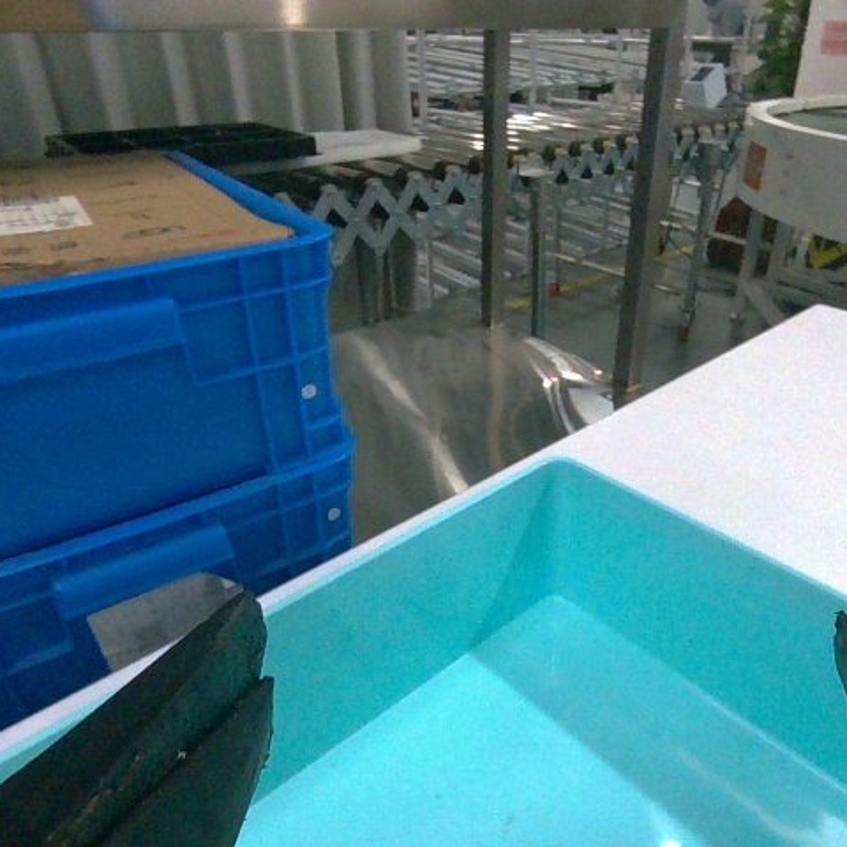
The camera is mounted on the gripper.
### Along the approach axis only, how far from the fingertips to the dark blue crate @ [89, 401]?
a. 11 in
b. 5 in
c. 8 in
a

### Sideways adjustment for the dark blue crate @ [89, 401]?
a. right by 10 in
b. left by 10 in
b

